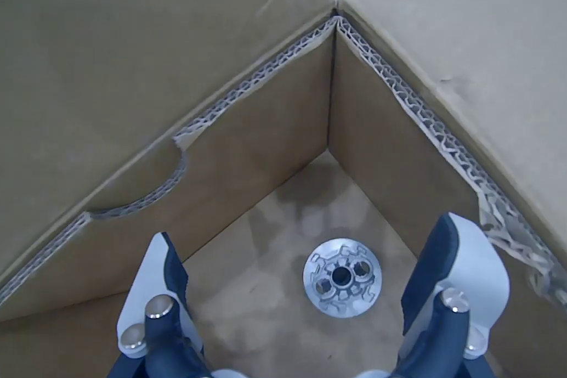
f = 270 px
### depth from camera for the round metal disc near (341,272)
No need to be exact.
20 cm

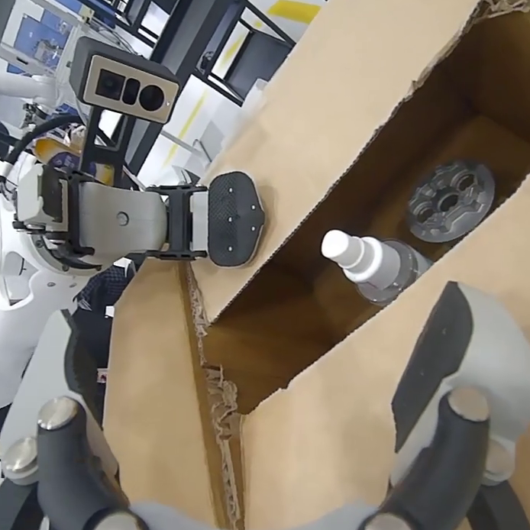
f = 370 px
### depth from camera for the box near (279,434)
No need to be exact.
18 cm

